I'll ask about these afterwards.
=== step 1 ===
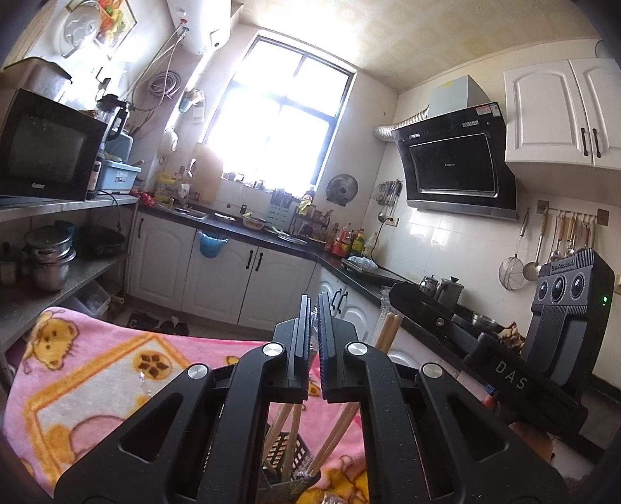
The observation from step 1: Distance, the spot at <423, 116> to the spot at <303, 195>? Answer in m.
1.23 meters
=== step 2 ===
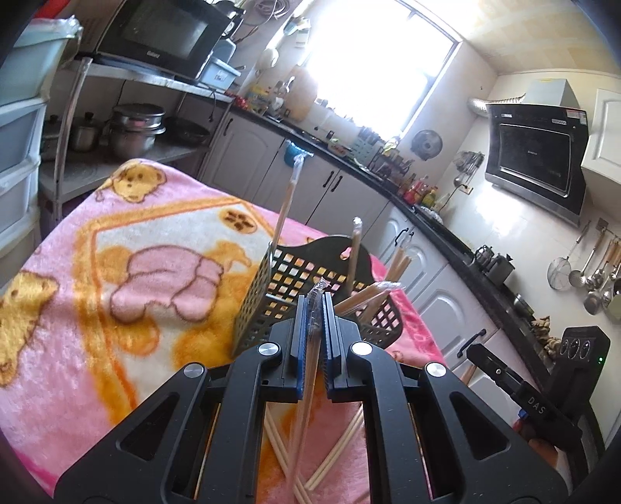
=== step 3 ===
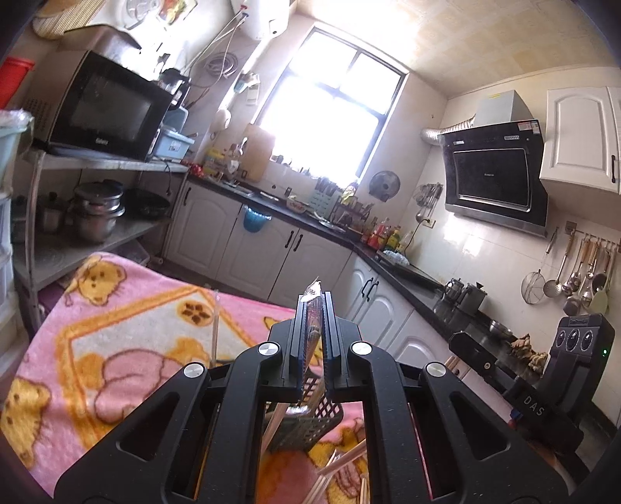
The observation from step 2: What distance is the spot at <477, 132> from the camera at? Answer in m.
1.66 meters
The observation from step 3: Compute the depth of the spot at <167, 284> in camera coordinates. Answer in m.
0.53 meters
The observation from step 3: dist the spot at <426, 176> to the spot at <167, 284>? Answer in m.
2.29 meters
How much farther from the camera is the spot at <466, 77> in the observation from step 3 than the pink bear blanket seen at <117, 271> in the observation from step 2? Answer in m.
1.26 meters
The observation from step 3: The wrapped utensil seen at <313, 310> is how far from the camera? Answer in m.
0.12 meters
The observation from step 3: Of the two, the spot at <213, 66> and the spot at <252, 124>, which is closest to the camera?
the spot at <213, 66>
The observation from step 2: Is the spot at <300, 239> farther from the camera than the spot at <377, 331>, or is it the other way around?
the spot at <300, 239>
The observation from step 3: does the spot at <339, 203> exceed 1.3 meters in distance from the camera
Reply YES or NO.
YES
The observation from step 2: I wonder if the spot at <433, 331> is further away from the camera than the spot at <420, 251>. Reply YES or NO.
NO
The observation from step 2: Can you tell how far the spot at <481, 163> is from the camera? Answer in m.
1.53 meters
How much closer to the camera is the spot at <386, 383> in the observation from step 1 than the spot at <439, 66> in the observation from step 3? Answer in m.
1.52 meters
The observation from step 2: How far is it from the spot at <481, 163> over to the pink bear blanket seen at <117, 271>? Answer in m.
2.24 meters
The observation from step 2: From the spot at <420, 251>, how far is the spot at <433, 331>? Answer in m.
0.43 meters
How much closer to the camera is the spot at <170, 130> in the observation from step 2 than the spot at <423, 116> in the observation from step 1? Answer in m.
0.40 meters
